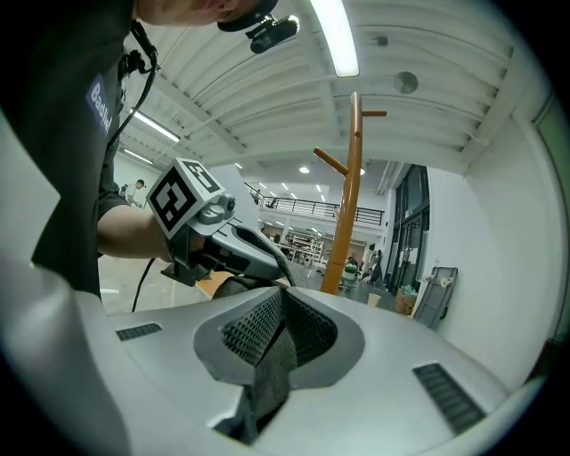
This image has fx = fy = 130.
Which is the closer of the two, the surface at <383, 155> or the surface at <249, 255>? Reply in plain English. Between the surface at <249, 255> and the surface at <383, 155>, the nearer to the camera turns out to be the surface at <249, 255>.
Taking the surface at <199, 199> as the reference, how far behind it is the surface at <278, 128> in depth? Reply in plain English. From the camera, the surface at <278, 128> is more distant than the surface at <199, 199> by 1.8 meters.
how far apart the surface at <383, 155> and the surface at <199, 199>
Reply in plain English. Measured in 3D, the distance from the surface at <383, 155> to the surface at <199, 199> is 2.2 meters.
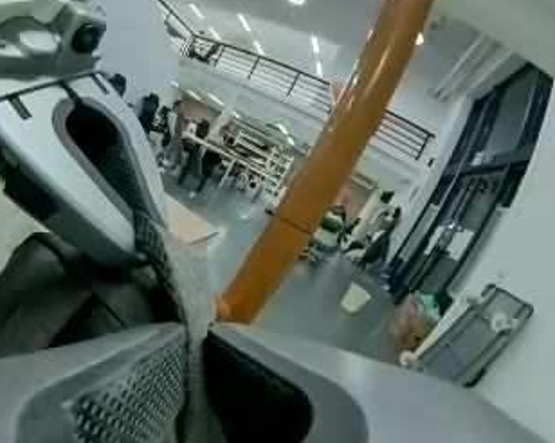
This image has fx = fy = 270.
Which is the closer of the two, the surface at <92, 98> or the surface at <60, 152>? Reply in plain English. Between the surface at <60, 152> and the surface at <92, 98>, the nearer to the camera turns out to be the surface at <60, 152>.
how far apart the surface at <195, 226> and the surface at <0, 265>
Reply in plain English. Measured in 3D, the distance from the surface at <195, 226> to the surface at <0, 265> is 1.2 meters.
